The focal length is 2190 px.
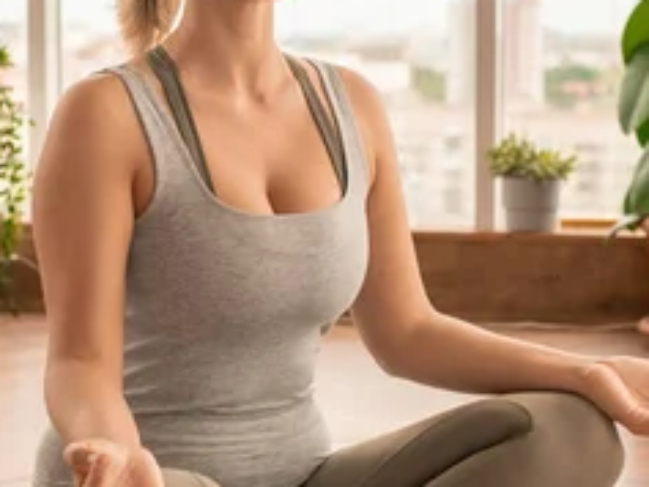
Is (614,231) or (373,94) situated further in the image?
(614,231)

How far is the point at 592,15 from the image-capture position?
595cm

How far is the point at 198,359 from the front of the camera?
7.70 feet

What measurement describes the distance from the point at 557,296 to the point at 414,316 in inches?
129

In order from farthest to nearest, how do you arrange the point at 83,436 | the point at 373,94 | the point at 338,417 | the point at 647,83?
the point at 647,83 → the point at 338,417 → the point at 373,94 → the point at 83,436

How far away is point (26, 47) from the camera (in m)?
6.18

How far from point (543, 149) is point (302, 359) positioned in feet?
11.7

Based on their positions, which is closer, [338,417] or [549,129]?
[338,417]

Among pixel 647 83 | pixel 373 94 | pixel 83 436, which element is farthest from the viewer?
pixel 647 83

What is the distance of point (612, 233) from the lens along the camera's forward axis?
5564 mm

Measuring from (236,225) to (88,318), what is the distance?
0.66 ft

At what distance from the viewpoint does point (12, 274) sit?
598cm

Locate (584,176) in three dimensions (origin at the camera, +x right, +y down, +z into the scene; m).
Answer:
(0.71, -0.18, 5.98)

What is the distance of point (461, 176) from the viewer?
6004mm

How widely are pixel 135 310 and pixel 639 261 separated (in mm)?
3527

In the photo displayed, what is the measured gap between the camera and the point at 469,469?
2.30 metres

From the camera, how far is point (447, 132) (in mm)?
6010

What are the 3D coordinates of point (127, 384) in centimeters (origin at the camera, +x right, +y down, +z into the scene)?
(-21, 15, 237)

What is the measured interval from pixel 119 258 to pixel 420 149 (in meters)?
3.78

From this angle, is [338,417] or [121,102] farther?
[338,417]

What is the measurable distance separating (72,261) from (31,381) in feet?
8.49

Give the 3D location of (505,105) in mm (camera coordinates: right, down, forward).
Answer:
(494, -378, 6001)

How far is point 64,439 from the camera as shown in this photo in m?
2.23
